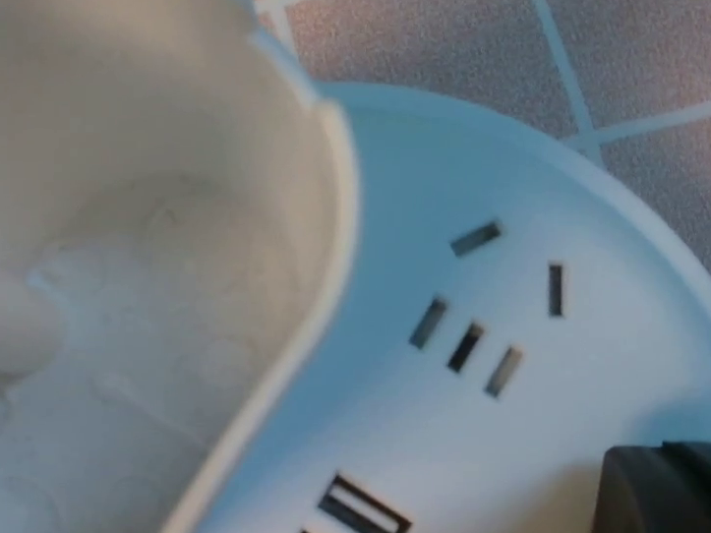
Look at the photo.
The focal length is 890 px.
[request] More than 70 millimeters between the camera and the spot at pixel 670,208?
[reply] yes
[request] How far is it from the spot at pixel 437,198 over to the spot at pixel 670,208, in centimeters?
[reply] 5.4 centimeters
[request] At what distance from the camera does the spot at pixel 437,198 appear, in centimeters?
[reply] 9.9 centimeters
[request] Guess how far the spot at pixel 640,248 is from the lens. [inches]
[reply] 4.0 inches
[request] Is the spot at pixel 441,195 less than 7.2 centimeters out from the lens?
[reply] no
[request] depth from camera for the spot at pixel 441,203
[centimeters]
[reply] 9.9 centimeters
